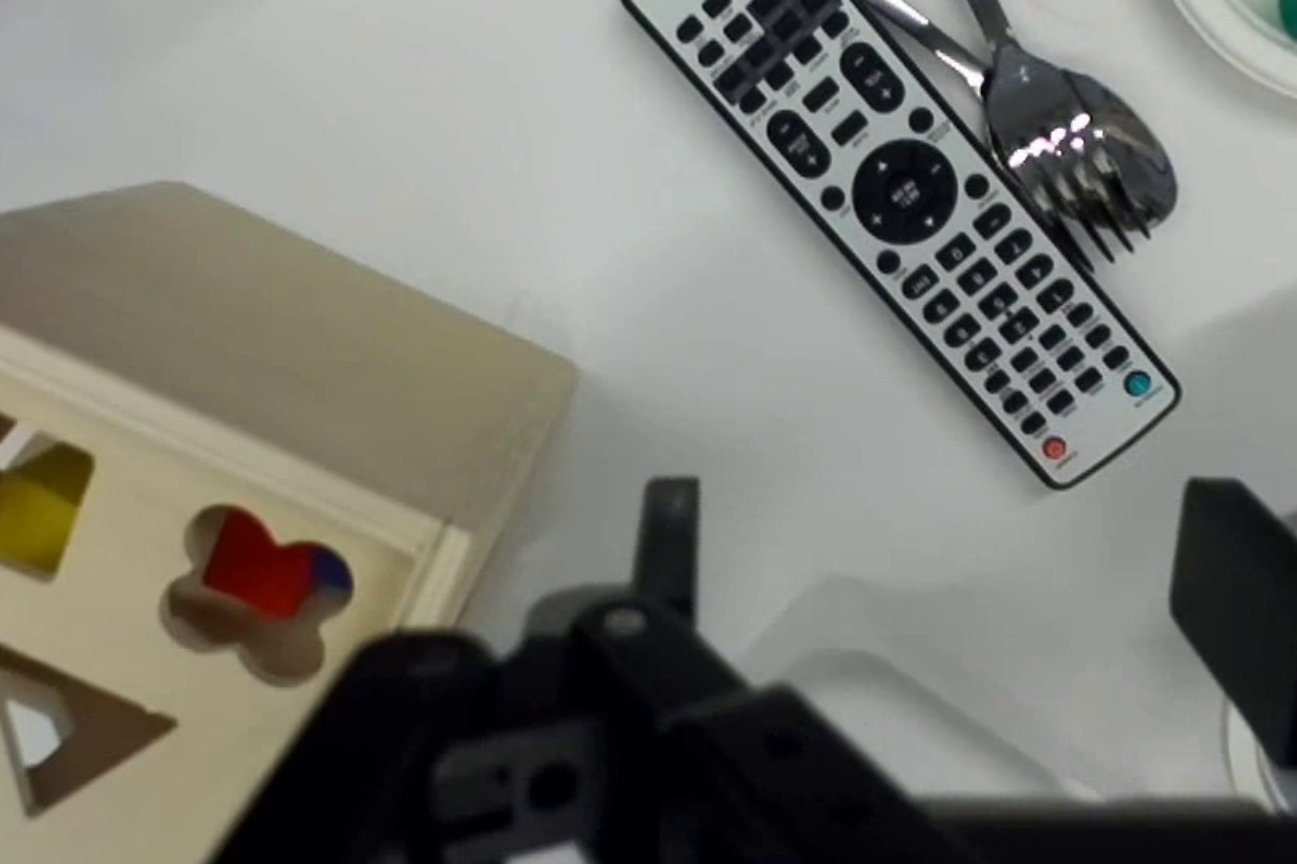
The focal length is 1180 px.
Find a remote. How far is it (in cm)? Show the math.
Location: (904, 188)
Edge pixels: (831, 240), (964, 123)
Span in pixels = √((964 − 831)² + (240 − 123)²) = 177 px
Actual span ≈ 5.1 cm
Depth = focal length × actual span ÷ span in pixels = 1180 × 5.1 ÷ 177 = 34.0 cm
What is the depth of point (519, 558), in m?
0.40
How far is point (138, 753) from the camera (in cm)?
26.5
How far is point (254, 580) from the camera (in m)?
0.28
